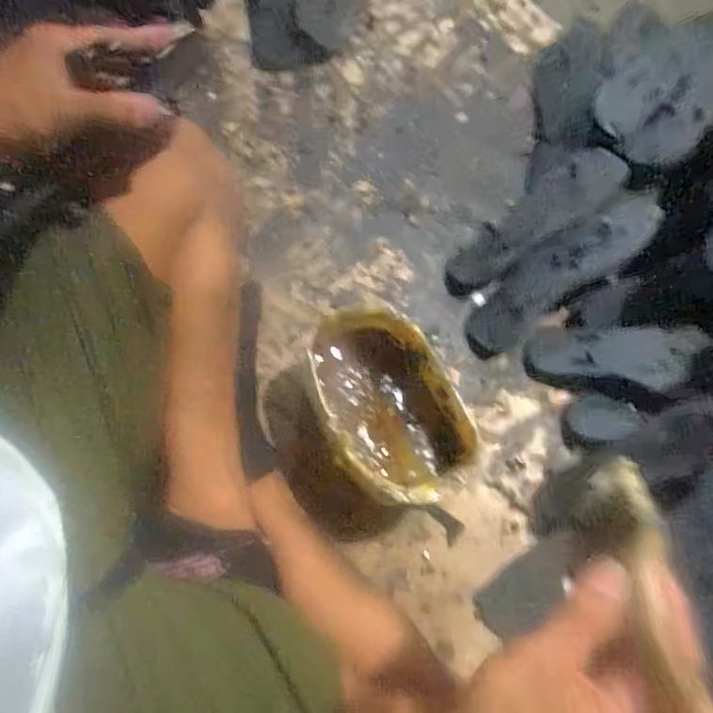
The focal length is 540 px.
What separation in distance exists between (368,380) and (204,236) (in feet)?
0.74

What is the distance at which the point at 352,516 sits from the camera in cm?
59.3

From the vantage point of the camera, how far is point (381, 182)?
2.284 ft

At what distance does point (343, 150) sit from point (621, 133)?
1.117ft

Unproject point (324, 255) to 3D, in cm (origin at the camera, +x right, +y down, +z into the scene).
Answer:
(-4.0, -12.6, 67.1)

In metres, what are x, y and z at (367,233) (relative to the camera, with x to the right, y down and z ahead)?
(0.014, -0.156, 0.683)

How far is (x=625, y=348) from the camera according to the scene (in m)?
0.61

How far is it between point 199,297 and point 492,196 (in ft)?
1.32

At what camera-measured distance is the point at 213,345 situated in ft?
1.69

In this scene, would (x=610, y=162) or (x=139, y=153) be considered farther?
(x=610, y=162)

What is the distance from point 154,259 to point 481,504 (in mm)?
427

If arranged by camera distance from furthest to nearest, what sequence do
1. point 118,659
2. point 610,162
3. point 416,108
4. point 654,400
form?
point 416,108
point 610,162
point 654,400
point 118,659

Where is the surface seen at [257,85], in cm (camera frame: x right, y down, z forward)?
(-13.4, -36.6, 72.6)

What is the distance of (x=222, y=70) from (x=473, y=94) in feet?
1.15

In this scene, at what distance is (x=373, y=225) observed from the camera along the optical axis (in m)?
0.68

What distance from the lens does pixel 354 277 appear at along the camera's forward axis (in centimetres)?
66.4

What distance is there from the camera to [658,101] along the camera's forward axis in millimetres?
632

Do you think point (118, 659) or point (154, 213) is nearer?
point (118, 659)

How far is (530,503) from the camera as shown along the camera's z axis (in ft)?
1.98

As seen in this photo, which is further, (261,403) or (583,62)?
(583,62)

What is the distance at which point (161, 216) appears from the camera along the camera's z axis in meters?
0.50

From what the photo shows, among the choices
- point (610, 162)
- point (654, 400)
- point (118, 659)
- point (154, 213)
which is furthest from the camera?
point (610, 162)

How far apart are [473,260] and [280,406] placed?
0.30 m
